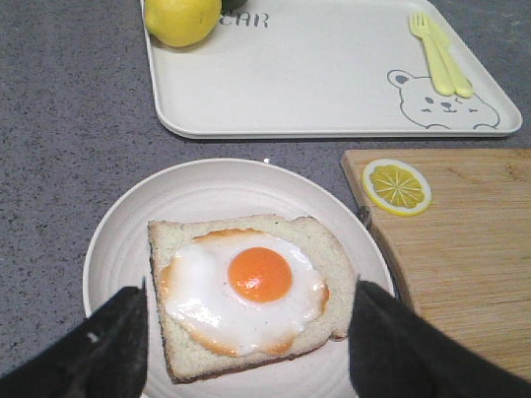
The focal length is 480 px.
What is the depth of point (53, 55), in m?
0.448
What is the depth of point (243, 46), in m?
0.512
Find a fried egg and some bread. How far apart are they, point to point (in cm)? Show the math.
Fried egg: at (242, 290), depth: about 30.0 cm
Bread: at (190, 362), depth: about 27.6 cm
Gap in the image plane: about 4.7 cm
Depth gap = 30.0 - 27.6 = 2.4 cm
Distance = sqrt(gap in the image plane^2 + depth gap^2) = sqrt(4.7^2 + 2.4^2) = 5.3 cm
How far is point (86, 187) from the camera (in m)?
0.360
